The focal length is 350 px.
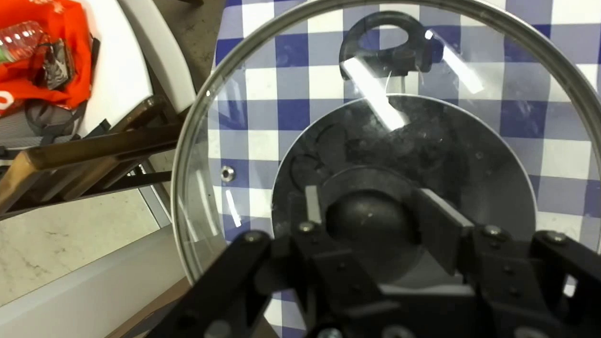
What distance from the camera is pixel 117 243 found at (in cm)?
147.6

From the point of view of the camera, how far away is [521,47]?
17.7cm

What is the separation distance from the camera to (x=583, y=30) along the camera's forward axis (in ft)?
1.16

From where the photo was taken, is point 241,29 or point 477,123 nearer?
point 477,123

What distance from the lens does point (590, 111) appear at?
171 millimetres

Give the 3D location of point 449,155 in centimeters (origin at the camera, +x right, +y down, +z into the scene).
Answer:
(8.2, -0.7, 19.2)

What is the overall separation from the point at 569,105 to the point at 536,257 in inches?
4.11

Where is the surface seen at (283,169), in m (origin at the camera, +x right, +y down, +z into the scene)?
(-0.010, 0.000, 0.214)

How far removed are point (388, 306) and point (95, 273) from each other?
40.45 inches

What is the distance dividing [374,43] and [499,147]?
3.44 inches

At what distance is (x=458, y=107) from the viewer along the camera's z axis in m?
0.19

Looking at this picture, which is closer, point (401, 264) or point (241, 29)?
point (401, 264)

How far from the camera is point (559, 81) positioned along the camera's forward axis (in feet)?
0.57

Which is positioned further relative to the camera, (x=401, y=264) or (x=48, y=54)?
(x=48, y=54)

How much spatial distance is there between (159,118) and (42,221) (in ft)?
3.83

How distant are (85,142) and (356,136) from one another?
1.857 feet

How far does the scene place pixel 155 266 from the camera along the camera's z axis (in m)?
1.05

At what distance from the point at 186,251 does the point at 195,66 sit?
115.5cm

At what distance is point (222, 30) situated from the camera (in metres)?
0.47

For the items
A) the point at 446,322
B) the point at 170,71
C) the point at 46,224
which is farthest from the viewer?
the point at 46,224

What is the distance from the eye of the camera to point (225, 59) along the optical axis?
0.21 meters

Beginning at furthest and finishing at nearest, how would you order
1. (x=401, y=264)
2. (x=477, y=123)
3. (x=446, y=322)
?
(x=477, y=123)
(x=401, y=264)
(x=446, y=322)

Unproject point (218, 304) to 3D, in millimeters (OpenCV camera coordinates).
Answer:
(-21, 34, 89)
